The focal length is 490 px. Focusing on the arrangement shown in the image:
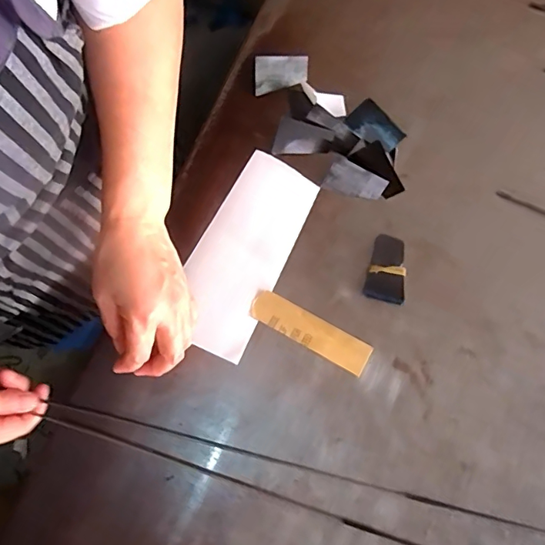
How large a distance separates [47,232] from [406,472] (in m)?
0.389

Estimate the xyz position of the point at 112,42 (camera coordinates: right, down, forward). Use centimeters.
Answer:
(-10.9, -15.6, 33.2)

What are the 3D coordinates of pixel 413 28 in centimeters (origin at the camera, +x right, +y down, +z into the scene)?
(16.5, -28.4, 56.9)

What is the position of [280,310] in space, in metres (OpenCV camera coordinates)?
(0.008, 0.038, 0.490)

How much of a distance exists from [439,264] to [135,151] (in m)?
0.315

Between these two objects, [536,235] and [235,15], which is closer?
[536,235]

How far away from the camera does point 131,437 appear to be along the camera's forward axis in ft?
1.501

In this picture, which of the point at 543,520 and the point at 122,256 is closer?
the point at 122,256

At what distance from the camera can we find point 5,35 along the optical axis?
219 millimetres

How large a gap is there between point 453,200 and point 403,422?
23.8 centimetres

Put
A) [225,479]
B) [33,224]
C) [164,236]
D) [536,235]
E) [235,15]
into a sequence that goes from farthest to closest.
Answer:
[235,15] → [536,235] → [225,479] → [164,236] → [33,224]

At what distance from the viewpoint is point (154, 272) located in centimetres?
38.2

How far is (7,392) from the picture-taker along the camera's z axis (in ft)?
1.470

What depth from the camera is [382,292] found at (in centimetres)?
49.4

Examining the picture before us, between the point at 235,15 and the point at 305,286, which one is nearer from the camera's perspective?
the point at 305,286

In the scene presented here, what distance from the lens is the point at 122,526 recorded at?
0.444 meters

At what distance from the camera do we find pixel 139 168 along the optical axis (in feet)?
1.207

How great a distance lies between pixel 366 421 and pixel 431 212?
0.226 m

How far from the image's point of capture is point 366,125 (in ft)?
1.711

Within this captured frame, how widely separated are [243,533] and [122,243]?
0.282 meters

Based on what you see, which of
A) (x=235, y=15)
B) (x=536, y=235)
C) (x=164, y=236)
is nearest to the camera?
(x=164, y=236)

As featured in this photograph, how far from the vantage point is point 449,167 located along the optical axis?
0.532 metres

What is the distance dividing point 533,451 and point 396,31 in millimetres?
473
